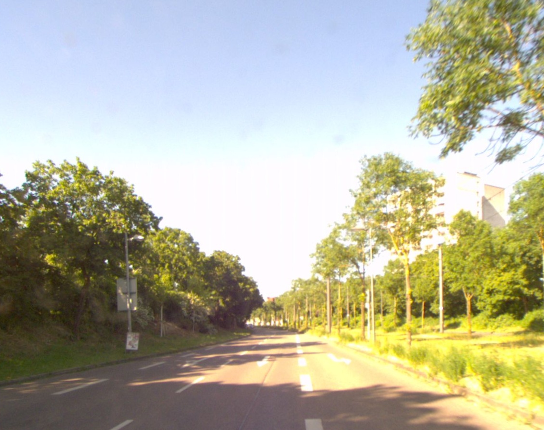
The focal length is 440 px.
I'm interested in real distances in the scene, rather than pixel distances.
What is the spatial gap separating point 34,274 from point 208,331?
24848 millimetres

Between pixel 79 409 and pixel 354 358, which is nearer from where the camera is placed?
pixel 79 409

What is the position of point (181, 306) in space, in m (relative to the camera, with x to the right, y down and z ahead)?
(-8.91, 8.84, 41.63)

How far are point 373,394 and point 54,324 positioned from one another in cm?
1966

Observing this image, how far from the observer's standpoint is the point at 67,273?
2586 centimetres

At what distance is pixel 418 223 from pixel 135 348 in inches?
573

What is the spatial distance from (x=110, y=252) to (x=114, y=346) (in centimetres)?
528

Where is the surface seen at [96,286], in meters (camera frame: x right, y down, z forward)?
(-11.33, 4.53, 27.35)

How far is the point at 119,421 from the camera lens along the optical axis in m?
7.09

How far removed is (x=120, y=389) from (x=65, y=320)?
47.4 ft

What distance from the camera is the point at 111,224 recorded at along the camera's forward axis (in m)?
21.0

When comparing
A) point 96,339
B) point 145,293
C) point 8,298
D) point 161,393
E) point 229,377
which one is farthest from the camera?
point 145,293

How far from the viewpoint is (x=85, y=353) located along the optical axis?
19873mm

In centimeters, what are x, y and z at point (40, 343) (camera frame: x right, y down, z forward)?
(-1086, 588, 1912)

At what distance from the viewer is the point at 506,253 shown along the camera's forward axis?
33757 millimetres

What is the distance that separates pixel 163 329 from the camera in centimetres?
3199

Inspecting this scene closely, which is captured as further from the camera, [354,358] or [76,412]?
[354,358]

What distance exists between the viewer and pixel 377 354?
17336 mm

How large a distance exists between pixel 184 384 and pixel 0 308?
1558 cm

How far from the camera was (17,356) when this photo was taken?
1670cm

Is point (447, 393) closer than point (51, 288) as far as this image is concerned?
Yes

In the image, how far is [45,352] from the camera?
18295mm

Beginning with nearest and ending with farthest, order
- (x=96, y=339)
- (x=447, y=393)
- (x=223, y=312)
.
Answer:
(x=447, y=393) < (x=96, y=339) < (x=223, y=312)
